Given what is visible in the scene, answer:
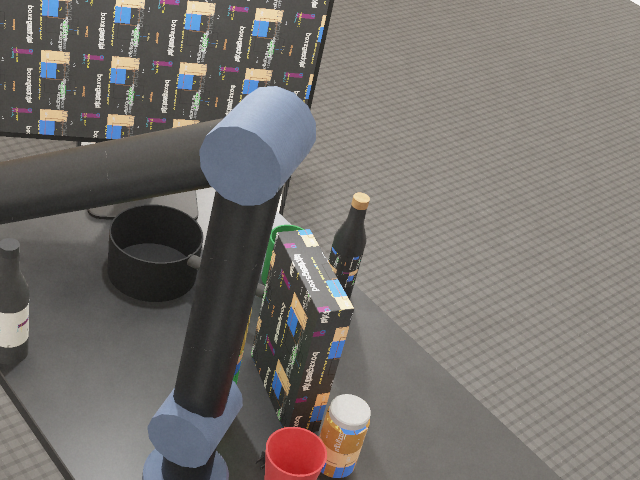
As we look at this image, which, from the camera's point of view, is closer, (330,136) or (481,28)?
(330,136)

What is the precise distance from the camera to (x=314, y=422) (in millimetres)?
1601

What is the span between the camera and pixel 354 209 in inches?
69.48

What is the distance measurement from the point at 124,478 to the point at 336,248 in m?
0.578

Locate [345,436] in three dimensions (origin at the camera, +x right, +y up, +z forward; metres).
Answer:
(0.038, -0.297, 1.485)

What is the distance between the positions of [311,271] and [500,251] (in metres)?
2.269

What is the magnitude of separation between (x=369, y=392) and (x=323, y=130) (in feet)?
8.140

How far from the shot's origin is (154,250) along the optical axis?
1890 millimetres

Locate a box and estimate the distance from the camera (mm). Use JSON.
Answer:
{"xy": [300, 330], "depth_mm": 1501}

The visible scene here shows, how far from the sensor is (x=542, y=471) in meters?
1.648

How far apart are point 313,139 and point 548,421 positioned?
213.2 centimetres

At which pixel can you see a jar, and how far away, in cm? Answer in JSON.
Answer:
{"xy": [344, 434], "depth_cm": 148.3}

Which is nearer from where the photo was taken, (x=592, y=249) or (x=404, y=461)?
(x=404, y=461)

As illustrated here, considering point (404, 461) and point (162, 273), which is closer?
point (404, 461)

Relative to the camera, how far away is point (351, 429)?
1479 millimetres

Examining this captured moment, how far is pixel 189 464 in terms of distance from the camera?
1.368 meters

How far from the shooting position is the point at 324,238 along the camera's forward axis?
351.7cm

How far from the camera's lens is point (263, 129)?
3.416 feet

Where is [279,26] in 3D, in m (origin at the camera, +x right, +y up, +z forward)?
(-0.075, 0.396, 1.822)
